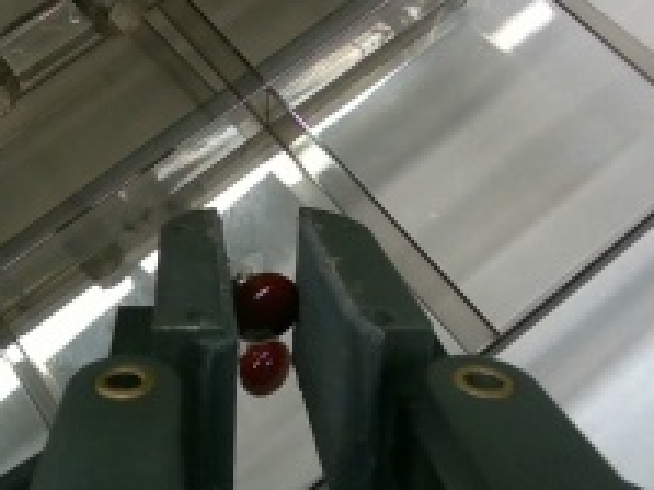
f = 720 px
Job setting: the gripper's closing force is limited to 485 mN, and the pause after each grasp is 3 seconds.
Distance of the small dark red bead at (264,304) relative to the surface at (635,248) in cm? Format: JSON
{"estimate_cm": 12.5}
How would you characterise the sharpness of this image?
Somewhat soft and slightly blurry.
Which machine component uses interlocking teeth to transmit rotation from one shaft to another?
A gear.
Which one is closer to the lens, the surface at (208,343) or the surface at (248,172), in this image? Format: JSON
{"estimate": "surface at (208,343)"}
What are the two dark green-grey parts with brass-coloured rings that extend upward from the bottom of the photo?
They are the fingers of a gripper.
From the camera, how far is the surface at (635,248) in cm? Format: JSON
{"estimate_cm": 19.3}
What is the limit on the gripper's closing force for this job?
The closing force is limited to 485 mN.
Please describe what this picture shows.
The picture shows two shiny, dark red, rounded objects between the dark jaws of a gripper, with clear plastic panels or containers and pale surfaces behind them.
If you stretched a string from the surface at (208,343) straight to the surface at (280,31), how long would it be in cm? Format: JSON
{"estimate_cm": 15.9}
